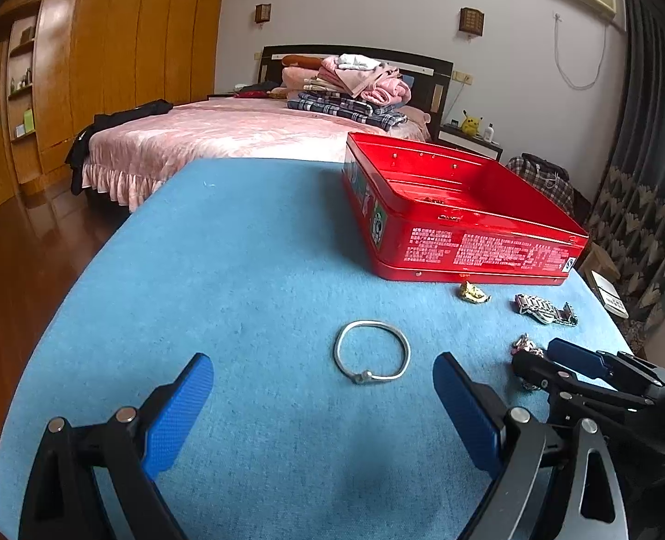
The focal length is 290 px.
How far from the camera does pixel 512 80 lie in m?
1.549

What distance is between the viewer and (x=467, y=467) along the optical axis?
0.107 metres

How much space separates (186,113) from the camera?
3.937 ft

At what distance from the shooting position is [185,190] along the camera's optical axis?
31.4 cm

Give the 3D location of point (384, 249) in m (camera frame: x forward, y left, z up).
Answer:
(0.208, -0.038, 0.016)

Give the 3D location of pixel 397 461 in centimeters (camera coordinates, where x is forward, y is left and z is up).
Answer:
(11.0, -3.2, -9.1)

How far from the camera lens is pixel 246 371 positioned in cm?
14.1

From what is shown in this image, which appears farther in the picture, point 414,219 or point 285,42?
point 285,42

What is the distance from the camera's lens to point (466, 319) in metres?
0.194

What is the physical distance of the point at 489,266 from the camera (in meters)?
0.218

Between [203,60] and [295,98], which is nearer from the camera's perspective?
[295,98]

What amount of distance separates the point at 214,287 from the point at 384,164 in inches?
11.75

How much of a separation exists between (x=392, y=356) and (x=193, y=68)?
3.798 meters

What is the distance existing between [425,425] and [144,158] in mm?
1066

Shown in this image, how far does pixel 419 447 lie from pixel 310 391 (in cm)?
6.4

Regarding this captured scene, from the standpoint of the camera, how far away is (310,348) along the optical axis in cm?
16.0

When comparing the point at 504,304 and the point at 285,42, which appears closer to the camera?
the point at 504,304

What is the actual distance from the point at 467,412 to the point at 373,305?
0.121 metres

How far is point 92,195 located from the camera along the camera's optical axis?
4.910 ft

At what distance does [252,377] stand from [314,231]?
157mm

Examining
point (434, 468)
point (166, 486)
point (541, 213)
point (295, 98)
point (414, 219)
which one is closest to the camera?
point (166, 486)

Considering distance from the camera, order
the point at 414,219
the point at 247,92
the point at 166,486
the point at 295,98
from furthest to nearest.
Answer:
the point at 247,92
the point at 295,98
the point at 414,219
the point at 166,486

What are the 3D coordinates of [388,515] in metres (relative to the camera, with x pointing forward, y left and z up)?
(0.088, -0.026, -0.107)
